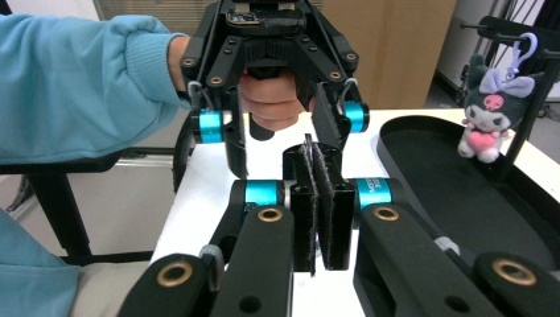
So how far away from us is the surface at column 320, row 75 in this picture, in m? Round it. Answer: 0.16
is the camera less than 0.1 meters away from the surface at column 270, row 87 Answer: Nope.
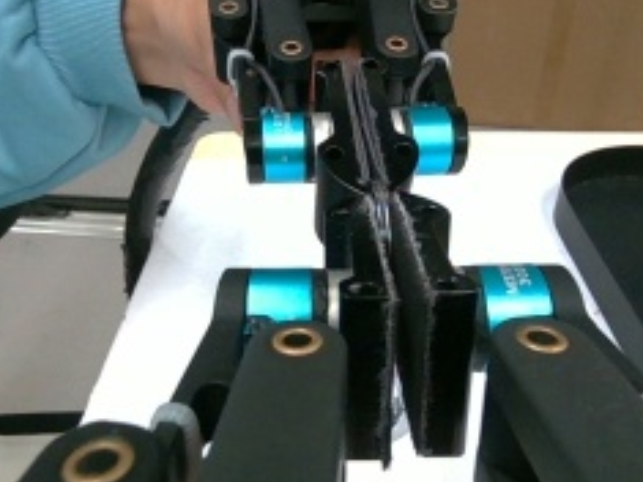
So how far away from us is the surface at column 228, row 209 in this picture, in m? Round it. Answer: 0.47
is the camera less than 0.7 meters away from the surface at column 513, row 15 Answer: Nope.
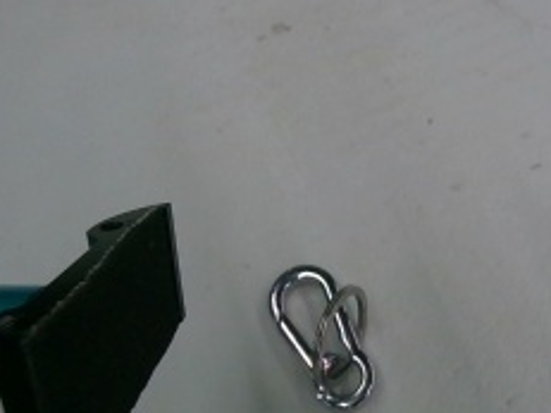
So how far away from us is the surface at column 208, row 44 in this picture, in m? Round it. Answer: 0.24
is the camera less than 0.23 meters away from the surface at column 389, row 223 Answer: Yep.
